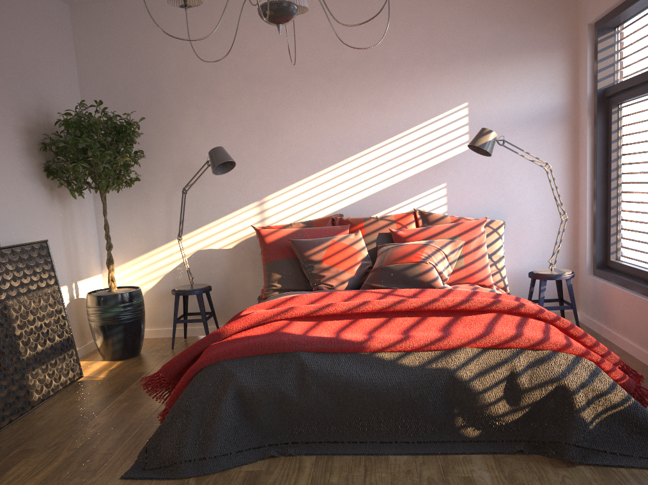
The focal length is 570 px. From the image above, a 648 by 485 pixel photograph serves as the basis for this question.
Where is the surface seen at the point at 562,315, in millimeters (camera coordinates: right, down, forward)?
(1935, 595, 4576)

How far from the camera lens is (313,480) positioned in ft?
7.84

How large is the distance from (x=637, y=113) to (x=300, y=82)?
2548 millimetres

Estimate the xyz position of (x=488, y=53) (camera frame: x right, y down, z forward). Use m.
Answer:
(1.33, -1.52, 4.66)

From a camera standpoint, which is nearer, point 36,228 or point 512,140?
point 36,228

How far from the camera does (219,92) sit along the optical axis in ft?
16.0

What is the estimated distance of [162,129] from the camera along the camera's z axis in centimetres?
493

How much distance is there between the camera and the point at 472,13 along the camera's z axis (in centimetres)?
464

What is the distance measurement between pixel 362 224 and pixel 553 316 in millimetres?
1991

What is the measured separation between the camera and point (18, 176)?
4.00m

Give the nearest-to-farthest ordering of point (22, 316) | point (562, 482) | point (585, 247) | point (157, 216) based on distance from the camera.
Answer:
point (562, 482) < point (22, 316) < point (585, 247) < point (157, 216)

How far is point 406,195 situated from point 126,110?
2.52 meters

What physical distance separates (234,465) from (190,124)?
3210 mm

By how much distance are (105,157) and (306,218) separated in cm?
168

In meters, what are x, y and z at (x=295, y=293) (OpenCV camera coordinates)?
(-0.20, 0.35, 3.92)

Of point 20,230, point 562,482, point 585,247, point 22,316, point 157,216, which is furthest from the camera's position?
point 157,216

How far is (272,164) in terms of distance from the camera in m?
4.89

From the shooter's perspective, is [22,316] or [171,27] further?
[171,27]

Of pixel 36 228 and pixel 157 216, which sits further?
pixel 157 216

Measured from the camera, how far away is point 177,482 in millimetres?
2446

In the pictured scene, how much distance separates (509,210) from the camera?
4763 mm

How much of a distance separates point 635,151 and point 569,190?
0.71m

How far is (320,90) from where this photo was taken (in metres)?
4.79
